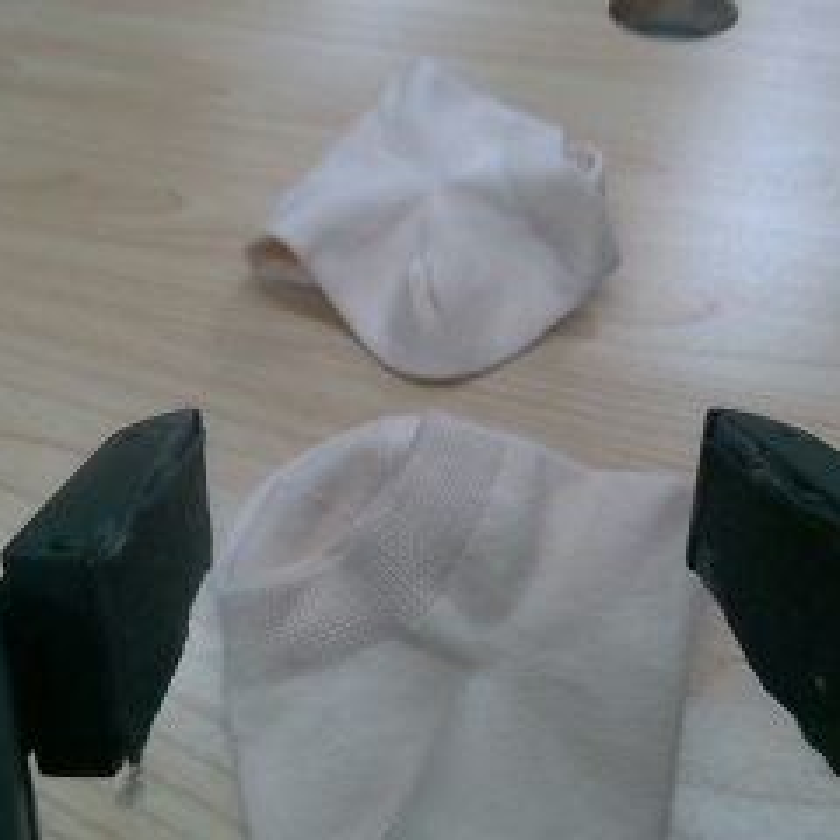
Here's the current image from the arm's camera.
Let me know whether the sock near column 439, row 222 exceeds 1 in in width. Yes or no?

yes

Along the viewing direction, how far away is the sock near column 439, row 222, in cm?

20.1 cm

